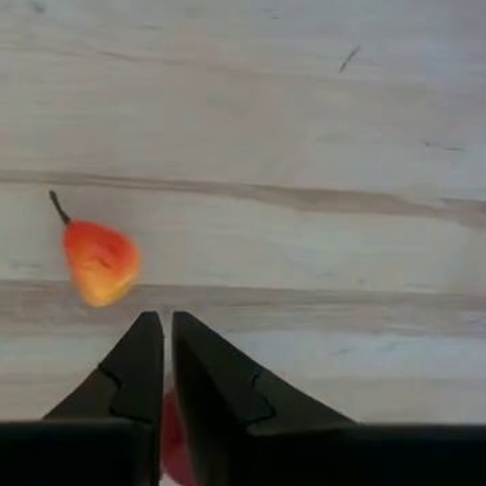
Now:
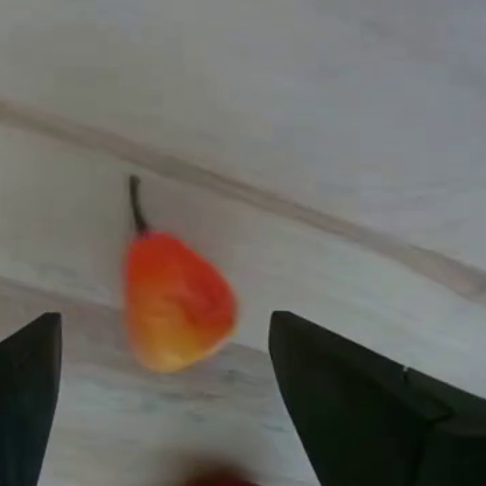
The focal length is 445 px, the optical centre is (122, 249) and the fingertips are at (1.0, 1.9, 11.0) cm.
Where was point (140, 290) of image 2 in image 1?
[74, 258]
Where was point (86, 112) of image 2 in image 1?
[16, 161]
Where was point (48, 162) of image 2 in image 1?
[1, 197]
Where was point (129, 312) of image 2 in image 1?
[72, 273]
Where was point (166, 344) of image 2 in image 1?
[96, 284]
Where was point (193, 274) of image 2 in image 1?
[103, 238]
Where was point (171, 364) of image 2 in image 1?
[103, 296]
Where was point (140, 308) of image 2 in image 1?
[76, 268]
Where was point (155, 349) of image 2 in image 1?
[91, 290]
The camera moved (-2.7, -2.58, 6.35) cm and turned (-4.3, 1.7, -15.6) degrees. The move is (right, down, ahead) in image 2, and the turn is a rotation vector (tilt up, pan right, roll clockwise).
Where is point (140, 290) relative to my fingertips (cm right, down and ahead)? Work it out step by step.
Same point in image 1: (74, 258)
Lens distortion: small
With the camera's turn undone = (74, 258) rotated by (4.3, -1.7, 15.6) degrees = (65, 210)
Parallax in y = 210 - 290 = -80 px
Pixels from centre = 210 - 249 = -39 px
Depth = (focal length × move down - pixels from centre × move ahead) / parallax = (445 × (-2.58) - (-39) × 6.35) / (-80) = (-1148.1 - (-247.65)) / (-80) = -900.45 / (-80) = 11.3 cm
Right of the camera = (x - centre x) × depth / focal length = (140 - 122) × 11.3 / 445 = 0.5 cm
Down from the camera = (y - centre y) × depth / focal length = (290 - 249) × 11.3 / 445 = 1.0 cm
From the fingertips = (right, down, depth) - fingertips = (0.5, 1.0, 11.3) - (1.0, 1.9, 11.0) = (-0.5, -0.9, 0.3) cm
Is that point where the fingertips would close? maybe
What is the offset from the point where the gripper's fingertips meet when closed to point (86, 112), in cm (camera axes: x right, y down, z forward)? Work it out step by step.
Same point in image 1: (16, 161)
Lens distortion: small
With the camera's turn undone = (16, 161) rotated by (4.3, -1.7, 15.6) degrees = (33, 97)
Parallax in x = 33 - 86 = -53 px
Pixels from centre = 33 - 122 = -89 px
Depth = (focal length × move right - pixels from centre × move ahead) / parallax = (445 × (-2.7) - (-89) × 6.35) / (-53) = (-1201.5 - (-565.15)) / (-53) = -636.35 / (-53) = 12.0 cm
Right of the camera = (x - centre x) × depth / focal length = (86 - 122) × 12.0 / 445 = -1.0 cm
Down from the camera = (y - centre y) × depth / focal length = (112 - 249) × 12.0 / 445 = -3.7 cm
From the fingertips = (right, down, depth) - fingertips = (-1.0, -3.7, 12.0) - (1.0, 1.9, 11.0) = (-2.0, -5.6, 1.0) cm
Is that point where the fingertips would close? no
